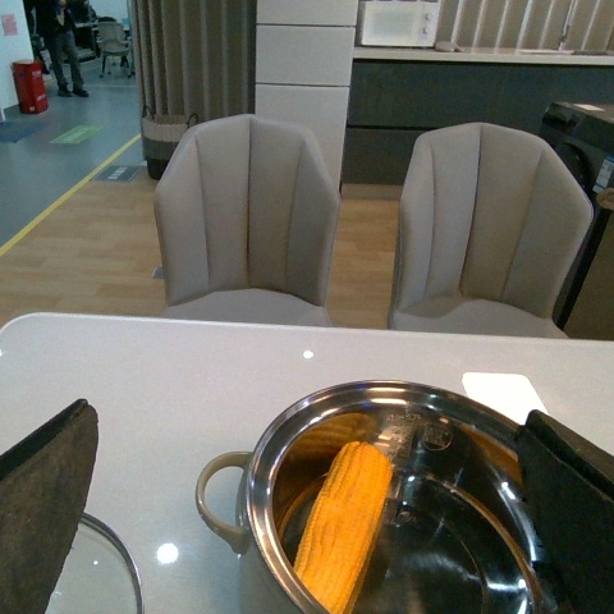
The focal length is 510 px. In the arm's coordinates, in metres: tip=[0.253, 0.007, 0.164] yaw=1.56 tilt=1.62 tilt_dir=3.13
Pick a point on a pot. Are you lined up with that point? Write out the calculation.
Pot: pixel (394, 424)
Spot straight below the gripper: below the picture
Error right in the picture ≈ 0.115 m
Error up in the picture ≈ 0.264 m
Picture right, in the arm's axes = (cos(yaw), sin(yaw)) = (cos(1.56), sin(1.56)) = (0.011, 1.000)
Picture up, in the arm's axes = (-sin(yaw), cos(yaw)) = (-1.000, 0.011)
Move = error right · picture right + error up · picture up = 0.115 · (0.011, 1.000) + 0.264 · (-1.000, 0.011) = (-0.263, 0.118) m
Goal = tip + move = (0.253, 0.007) + (-0.263, 0.118) = (-0.010, 0.125) m
Distance to move = √((-0.263)² + 0.118²) = 0.288 m
Lined up (within 0.02 m)? 0.288 ≥ 0.02, so no
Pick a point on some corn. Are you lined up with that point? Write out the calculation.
Corn: pixel (342, 526)
Spot straight below the gripper: below the picture
Error right in the picture ≈ 0.060 m
Error up in the picture ≈ 0.182 m
Picture right, in the arm's axes = (cos(yaw), sin(yaw)) = (cos(1.56), sin(1.56)) = (0.011, 1.000)
Picture up, in the arm's axes = (-sin(yaw), cos(yaw)) = (-1.000, 0.011)
Move = error right · picture right + error up · picture up = 0.060 · (0.011, 1.000) + 0.182 · (-1.000, 0.011) = (-0.181, 0.062) m
Goal = tip + move = (0.253, 0.007) + (-0.181, 0.062) = (0.072, 0.069) m
Distance to move = √((-0.181)² + 0.062²) = 0.191 m
Lined up (within 0.02 m)? 0.191 ≥ 0.02, so no
